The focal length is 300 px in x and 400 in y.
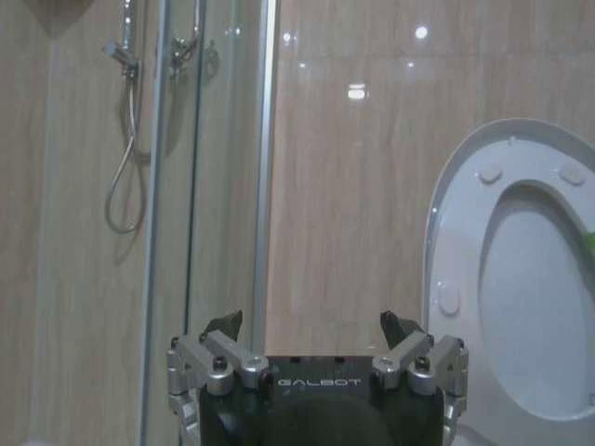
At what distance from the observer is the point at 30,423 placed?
1.039 metres

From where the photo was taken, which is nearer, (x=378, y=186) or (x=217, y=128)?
(x=217, y=128)

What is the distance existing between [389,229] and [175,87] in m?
0.597

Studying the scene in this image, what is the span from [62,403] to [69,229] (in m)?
0.447

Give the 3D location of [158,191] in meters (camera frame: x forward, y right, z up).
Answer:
(0.421, -0.197, 0.038)

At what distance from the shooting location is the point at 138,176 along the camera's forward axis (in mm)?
1011

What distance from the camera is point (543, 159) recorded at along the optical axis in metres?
0.561

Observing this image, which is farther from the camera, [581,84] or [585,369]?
[581,84]

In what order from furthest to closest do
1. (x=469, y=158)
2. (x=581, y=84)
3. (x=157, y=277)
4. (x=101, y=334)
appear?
1. (x=101, y=334)
2. (x=581, y=84)
3. (x=469, y=158)
4. (x=157, y=277)

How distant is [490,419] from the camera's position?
0.443 metres

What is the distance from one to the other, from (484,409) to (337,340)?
41.9cm

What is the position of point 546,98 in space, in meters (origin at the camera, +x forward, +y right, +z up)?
(0.797, 0.666, 0.260)

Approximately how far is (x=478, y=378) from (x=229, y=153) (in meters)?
0.578

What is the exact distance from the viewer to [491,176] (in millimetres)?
569

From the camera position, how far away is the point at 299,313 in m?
0.857

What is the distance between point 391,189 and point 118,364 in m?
0.966

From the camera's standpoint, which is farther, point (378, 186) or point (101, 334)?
point (101, 334)

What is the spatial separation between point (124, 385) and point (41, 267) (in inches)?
18.10

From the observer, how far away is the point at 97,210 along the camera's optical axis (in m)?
1.040

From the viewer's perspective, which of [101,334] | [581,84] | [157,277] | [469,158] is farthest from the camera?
[101,334]

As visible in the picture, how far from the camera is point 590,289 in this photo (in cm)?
52.2

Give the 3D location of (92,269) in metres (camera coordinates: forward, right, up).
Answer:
(1.029, -0.711, -0.109)

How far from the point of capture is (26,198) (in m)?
1.071
